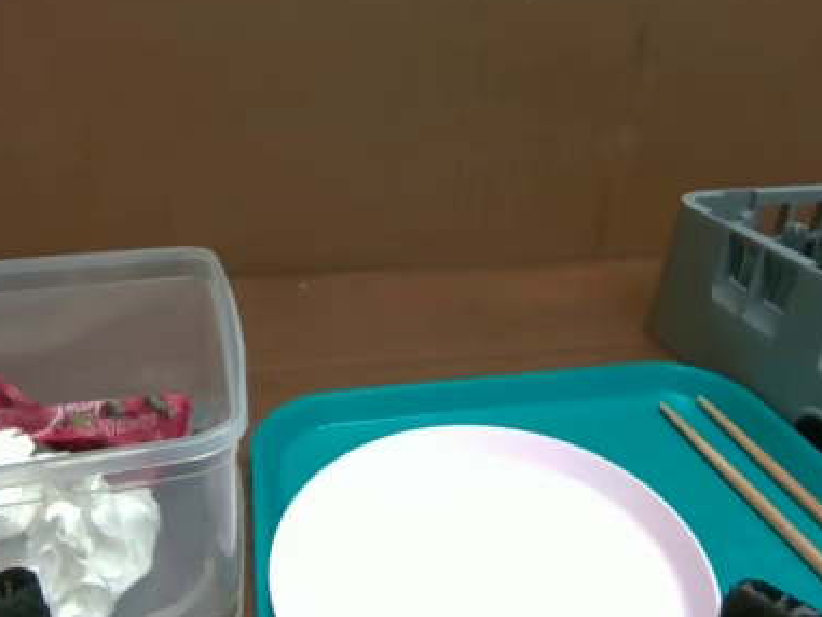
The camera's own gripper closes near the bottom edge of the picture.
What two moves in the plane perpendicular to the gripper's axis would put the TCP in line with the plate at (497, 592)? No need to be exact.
In the gripper frame, pointing the fingers straight at the plate at (497, 592) calls for a shift of 2 inches to the right and 6 inches down.
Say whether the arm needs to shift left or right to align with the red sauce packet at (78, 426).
From what I can see, left.
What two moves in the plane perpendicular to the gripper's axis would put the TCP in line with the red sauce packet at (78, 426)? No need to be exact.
Move 6 inches to the left and 4 inches down.
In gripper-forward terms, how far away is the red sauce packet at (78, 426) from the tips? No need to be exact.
Still 9 inches.
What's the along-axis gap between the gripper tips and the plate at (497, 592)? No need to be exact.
Still 6 inches.
